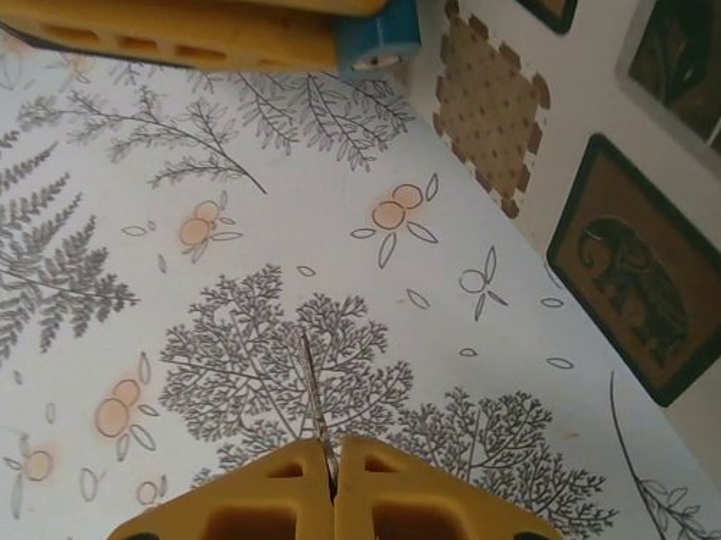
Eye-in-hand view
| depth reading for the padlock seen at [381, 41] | 8.9 cm. |
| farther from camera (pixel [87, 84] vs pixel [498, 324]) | Pixel [87, 84]. |
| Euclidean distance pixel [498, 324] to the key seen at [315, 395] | 5.0 cm. |
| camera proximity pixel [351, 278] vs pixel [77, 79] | Pixel [351, 278]. |
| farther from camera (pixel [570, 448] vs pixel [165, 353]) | Pixel [165, 353]. |
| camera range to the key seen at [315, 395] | 14.6 cm. |
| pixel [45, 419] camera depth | 15.9 cm. |
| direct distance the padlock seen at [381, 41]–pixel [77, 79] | 18.2 cm. |
